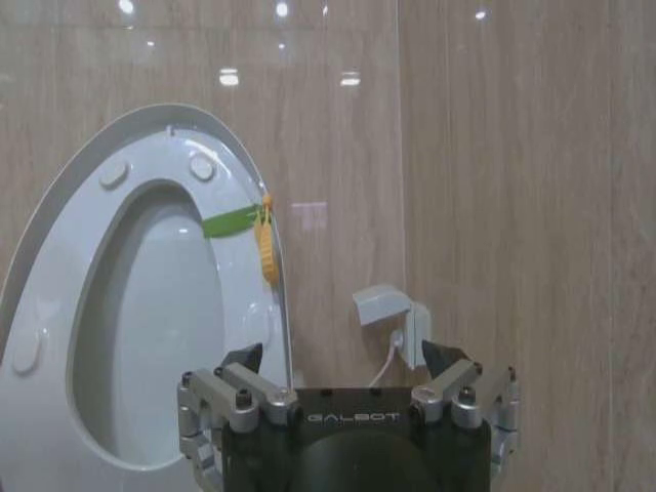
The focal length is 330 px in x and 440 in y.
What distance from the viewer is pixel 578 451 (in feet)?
1.159

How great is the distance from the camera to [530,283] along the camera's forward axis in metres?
0.420

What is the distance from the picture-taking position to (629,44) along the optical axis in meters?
0.290

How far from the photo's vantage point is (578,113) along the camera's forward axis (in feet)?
1.122

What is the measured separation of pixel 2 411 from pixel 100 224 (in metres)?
0.202

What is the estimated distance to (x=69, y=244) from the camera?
0.470m

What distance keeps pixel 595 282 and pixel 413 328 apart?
388 millimetres

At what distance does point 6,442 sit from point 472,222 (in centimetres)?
67.8

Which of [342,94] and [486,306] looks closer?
[486,306]

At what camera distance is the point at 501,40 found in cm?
46.4

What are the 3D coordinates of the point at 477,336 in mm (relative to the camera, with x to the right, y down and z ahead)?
(244, 106, 550)

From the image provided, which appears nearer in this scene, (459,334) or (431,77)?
(459,334)

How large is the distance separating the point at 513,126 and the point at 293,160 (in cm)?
49.3

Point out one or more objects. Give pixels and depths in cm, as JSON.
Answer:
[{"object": "lid", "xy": [165, 309], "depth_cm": 51.2}]

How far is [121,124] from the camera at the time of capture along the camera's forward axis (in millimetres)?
538

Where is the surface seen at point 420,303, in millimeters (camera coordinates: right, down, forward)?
(210, 91, 773)

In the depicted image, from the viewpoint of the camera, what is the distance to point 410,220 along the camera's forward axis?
0.818m

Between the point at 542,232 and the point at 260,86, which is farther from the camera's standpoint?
the point at 260,86
